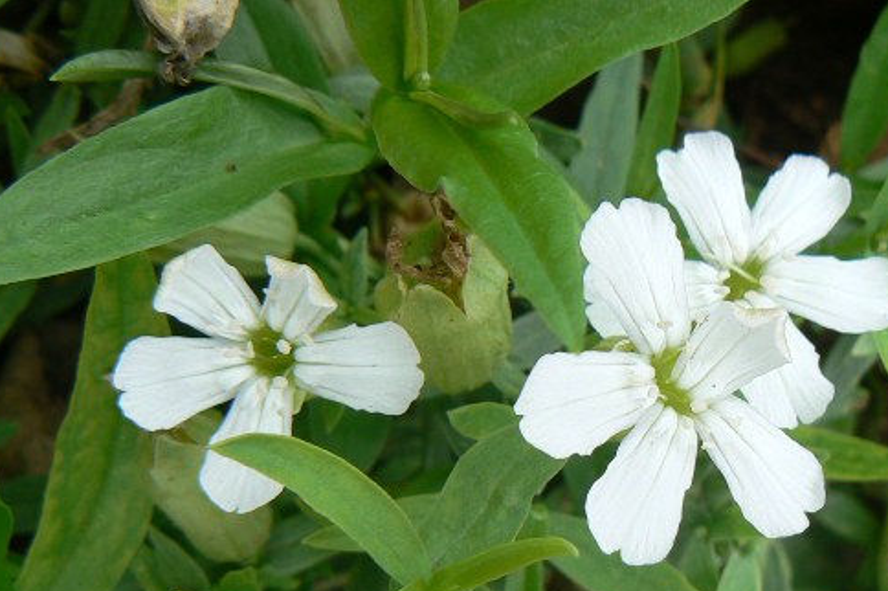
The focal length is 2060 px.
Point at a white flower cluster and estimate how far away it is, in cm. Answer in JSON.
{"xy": [705, 345], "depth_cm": 12.0}
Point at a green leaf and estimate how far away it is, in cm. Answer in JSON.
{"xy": [136, 191], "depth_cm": 12.3}
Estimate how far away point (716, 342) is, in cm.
12.0
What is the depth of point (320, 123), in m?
0.13
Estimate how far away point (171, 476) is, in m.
0.13
